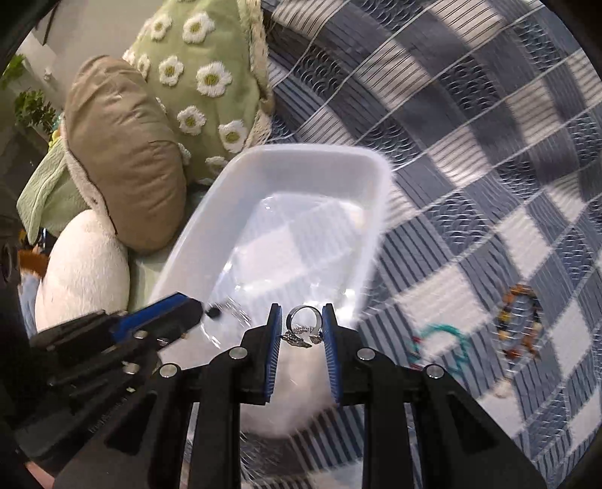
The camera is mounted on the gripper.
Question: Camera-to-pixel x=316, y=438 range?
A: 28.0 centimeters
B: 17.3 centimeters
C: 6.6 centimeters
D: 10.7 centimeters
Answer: B

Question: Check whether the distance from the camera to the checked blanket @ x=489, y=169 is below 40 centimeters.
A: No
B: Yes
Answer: B

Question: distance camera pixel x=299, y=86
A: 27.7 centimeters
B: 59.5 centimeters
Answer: A

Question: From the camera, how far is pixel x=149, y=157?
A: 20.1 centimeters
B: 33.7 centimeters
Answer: A

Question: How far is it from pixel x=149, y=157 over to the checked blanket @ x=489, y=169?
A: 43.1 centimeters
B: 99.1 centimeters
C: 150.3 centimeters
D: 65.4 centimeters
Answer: A

